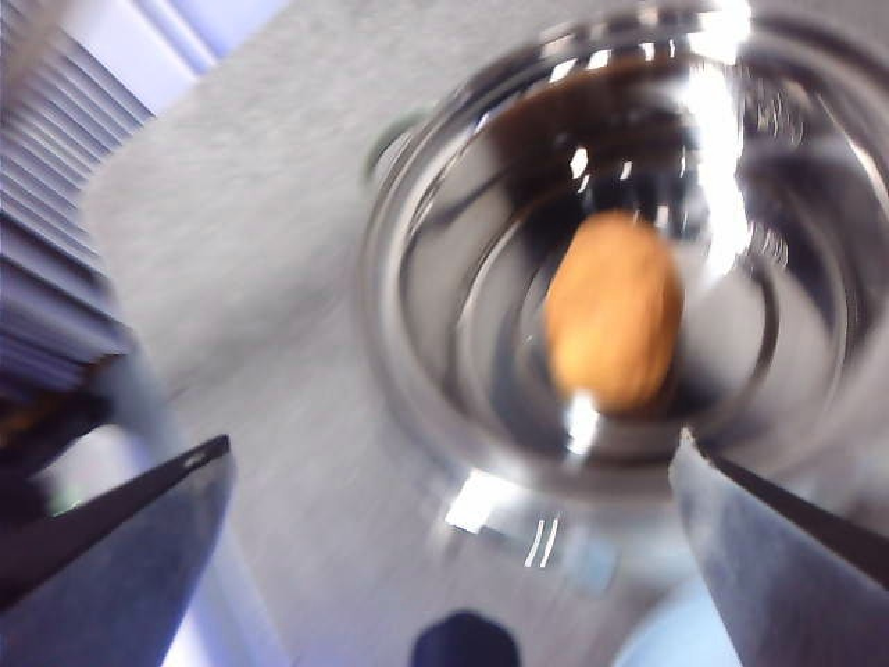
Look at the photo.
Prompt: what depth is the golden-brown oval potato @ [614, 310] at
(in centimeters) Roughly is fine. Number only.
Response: 27

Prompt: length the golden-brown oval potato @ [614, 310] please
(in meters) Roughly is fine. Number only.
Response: 0.09

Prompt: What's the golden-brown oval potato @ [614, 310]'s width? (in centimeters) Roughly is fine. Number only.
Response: 6

